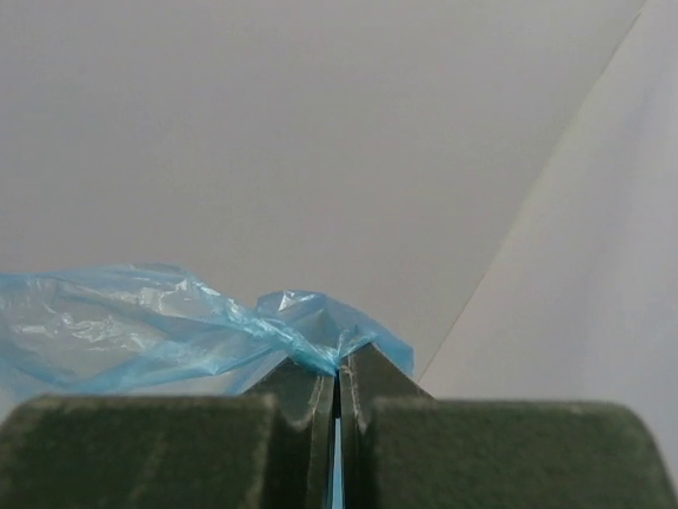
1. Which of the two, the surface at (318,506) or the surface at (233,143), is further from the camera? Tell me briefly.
Looks like the surface at (233,143).
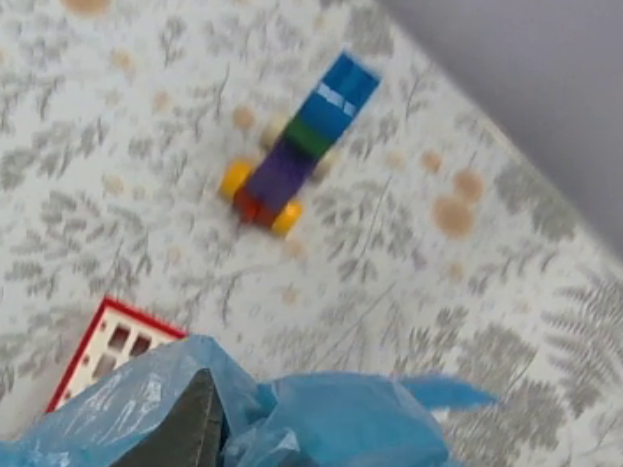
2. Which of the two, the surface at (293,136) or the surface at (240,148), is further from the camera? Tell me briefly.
Looks like the surface at (240,148).
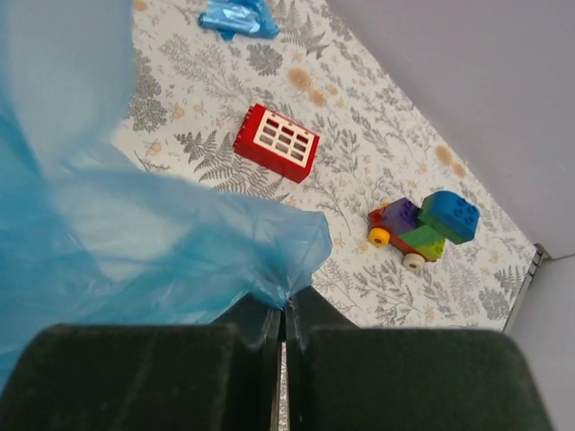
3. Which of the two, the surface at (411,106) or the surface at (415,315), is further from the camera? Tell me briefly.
Looks like the surface at (411,106).
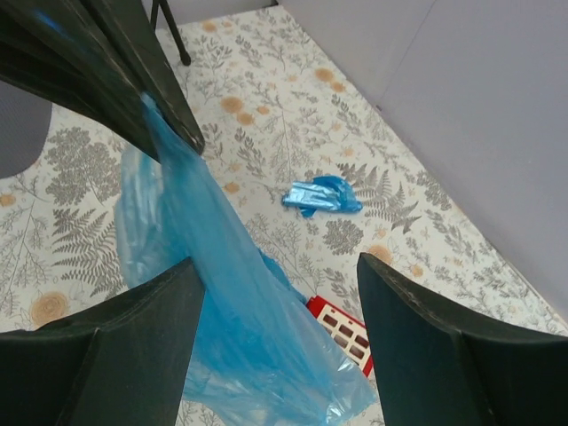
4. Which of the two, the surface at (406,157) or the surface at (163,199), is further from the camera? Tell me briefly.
Looks like the surface at (406,157).
